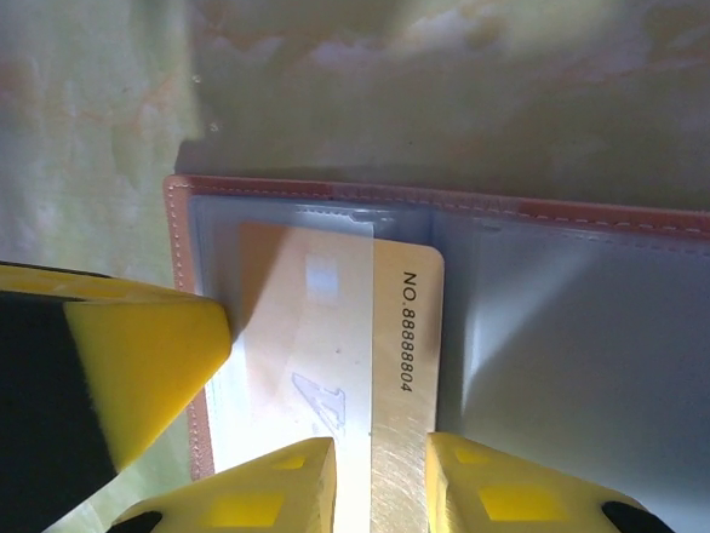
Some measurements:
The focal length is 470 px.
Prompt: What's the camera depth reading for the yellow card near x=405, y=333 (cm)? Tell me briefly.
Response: About 10 cm.

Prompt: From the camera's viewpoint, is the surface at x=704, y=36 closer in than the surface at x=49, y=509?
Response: yes

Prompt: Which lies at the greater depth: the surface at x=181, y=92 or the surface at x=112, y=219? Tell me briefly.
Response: I think the surface at x=112, y=219.

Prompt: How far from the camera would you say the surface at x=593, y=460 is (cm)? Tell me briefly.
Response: Around 9 cm.

